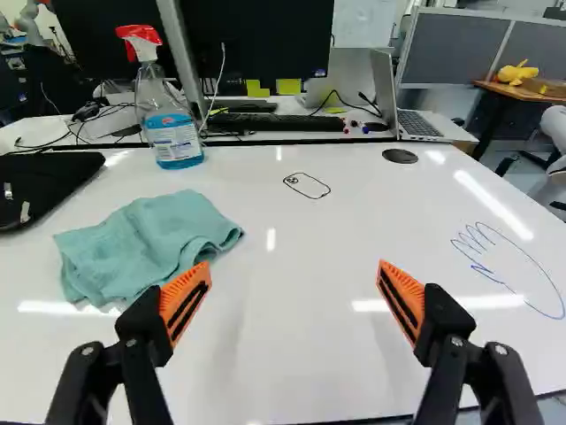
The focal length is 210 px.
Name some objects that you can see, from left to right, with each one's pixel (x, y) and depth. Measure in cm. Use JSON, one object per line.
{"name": "black computer monitor", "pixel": [88, 27], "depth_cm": 49.7}
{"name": "teal cloth", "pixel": [146, 243], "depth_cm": 28.4}
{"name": "spray bottle", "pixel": [167, 125], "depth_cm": 44.6}
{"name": "black keyboard", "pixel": [230, 122], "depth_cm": 66.2}
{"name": "yellow sticky note", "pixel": [254, 89], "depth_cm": 68.9}
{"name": "black computer monitor", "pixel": [269, 40], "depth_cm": 57.5}
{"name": "yellow sticky note", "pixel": [284, 86], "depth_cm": 70.6}
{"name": "black computer mouse", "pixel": [370, 127], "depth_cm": 70.8}
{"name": "black computer mouse", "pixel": [393, 155], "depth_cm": 55.9}
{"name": "silver laptop", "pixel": [407, 125], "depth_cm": 68.5}
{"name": "black keyboard", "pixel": [410, 121], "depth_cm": 71.3}
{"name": "yellow plush toy", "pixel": [514, 75], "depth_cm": 199.5}

